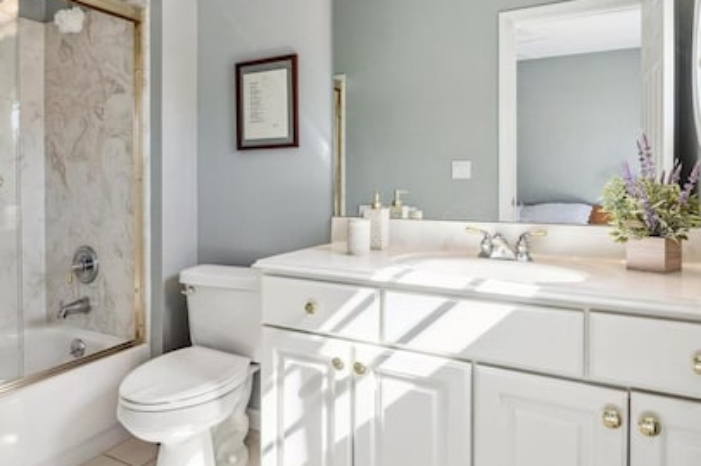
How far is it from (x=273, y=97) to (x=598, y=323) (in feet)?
4.83

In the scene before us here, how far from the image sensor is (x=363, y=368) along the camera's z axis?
152 centimetres

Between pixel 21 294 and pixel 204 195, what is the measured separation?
3.20ft

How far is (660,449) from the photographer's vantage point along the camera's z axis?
126 centimetres

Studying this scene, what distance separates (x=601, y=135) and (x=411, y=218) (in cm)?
66

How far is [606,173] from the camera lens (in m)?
1.74

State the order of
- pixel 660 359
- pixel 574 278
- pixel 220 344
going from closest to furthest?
pixel 660 359 < pixel 574 278 < pixel 220 344

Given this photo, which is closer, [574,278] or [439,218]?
[574,278]

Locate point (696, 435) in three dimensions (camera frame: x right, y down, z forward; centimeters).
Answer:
(69, 41, 123)

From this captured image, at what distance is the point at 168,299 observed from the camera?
228 centimetres

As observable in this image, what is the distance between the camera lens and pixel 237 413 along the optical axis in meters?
2.03

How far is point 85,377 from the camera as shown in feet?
6.55

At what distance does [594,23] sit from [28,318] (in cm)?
253

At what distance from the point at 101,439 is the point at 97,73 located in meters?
1.62

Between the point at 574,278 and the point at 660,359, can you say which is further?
the point at 574,278

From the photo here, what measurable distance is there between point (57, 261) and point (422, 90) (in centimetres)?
186

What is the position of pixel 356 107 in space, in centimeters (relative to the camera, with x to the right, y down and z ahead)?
(2, -49, 206)

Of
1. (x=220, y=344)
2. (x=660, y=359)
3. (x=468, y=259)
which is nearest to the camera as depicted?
(x=660, y=359)

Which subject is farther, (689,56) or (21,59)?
(21,59)

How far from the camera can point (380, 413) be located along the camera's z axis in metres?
1.52

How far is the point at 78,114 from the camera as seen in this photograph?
2333 millimetres

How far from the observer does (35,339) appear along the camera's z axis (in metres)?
2.22

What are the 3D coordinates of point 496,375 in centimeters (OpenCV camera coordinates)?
(34, 34, 138)
